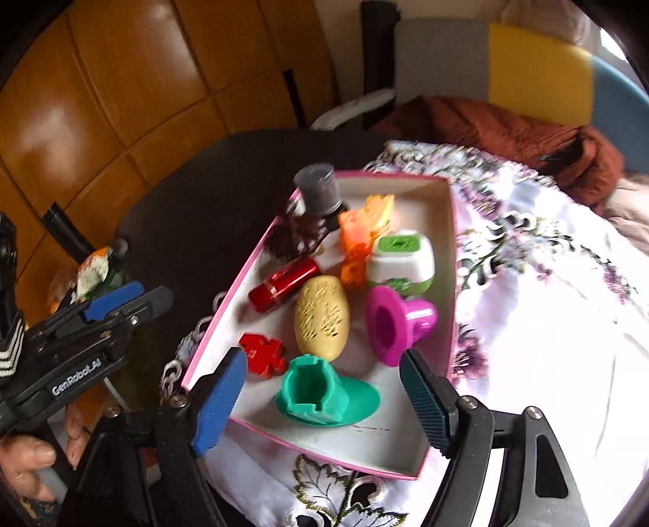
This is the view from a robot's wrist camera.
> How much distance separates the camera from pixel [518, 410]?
Relative to the camera, pixel [518, 410] sits at a depth of 128 mm.
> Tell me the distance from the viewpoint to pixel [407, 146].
The distance from the camera to pixel [407, 146] comes out to 338 mm.
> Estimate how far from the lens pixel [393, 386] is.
As far as I can tell, pixel [393, 386] is 167 mm from the camera.
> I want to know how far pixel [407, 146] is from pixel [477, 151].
Pixel [407, 146] and pixel [477, 151] sit about 118 mm from each other.
